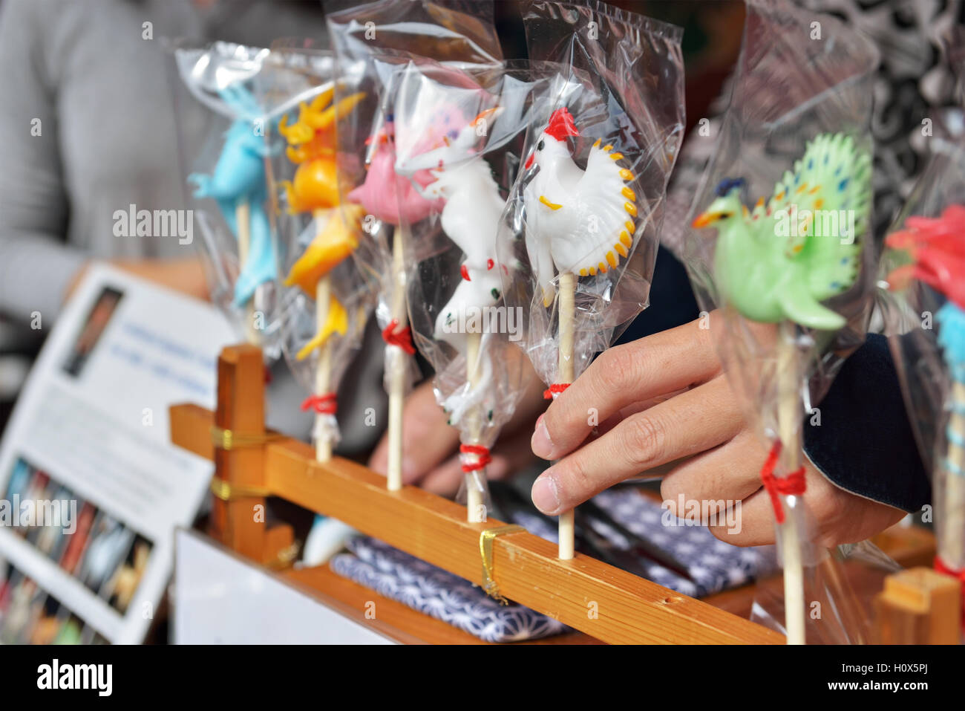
The folded cloth seen at (526, 620) is at a depth of 470 mm.
The camera sees point (516, 455) at a depth of 630 mm.
The wooden display stand seen at (416, 530) lies at roughly 474 mm from the camera.
The camera's distance to the candy sculpture on stick seen at (793, 296) comes out to 350 mm.
Of the pair point (484, 204) and point (410, 601), the one farther out is point (410, 601).
The distance between the lens and the clear cellophane wrapper seen at (465, 257) is 448 mm.
The picture puts point (663, 102) at a depth of 413 mm.
The depth of the white rooster candy sculpture seen at (573, 235) is 400 mm.
